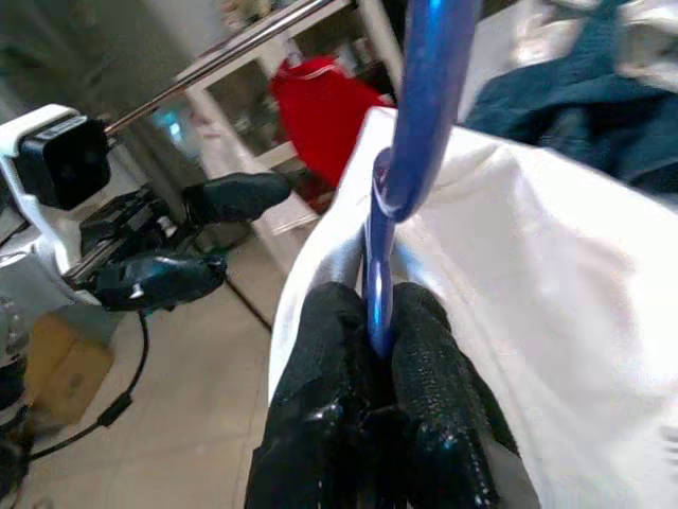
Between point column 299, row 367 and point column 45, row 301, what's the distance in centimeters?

approximately 24.8cm

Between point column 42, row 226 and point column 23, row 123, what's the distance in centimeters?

approximately 5.3cm

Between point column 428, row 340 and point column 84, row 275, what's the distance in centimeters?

approximately 21.6cm

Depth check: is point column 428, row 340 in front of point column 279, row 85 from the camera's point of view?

yes

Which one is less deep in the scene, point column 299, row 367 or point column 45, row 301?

point column 299, row 367

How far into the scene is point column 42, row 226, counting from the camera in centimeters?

approximately 22.6cm

